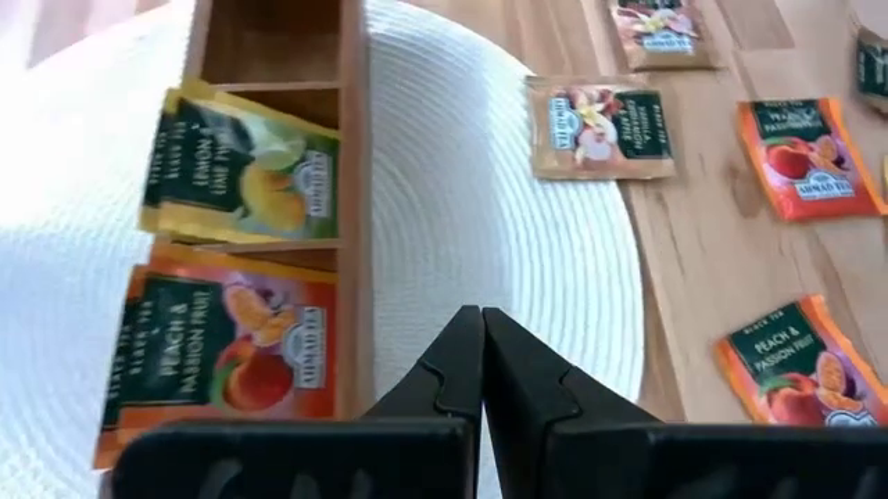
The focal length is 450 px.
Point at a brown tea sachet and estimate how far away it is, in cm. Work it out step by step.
Position in the image: (600, 119)
Opposite edges: (532, 128), (666, 126)
Span in pixels = √((666 − 532)² + (128 − 126)²) = 134 px
True span ≈ 7.6 cm
Distance from the camera = focal length × true span ÷ span in pixels = 450 × 7.6 ÷ 134 = 25.5 cm
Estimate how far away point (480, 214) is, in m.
0.234
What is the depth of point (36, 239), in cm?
22.2
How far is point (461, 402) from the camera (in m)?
0.062
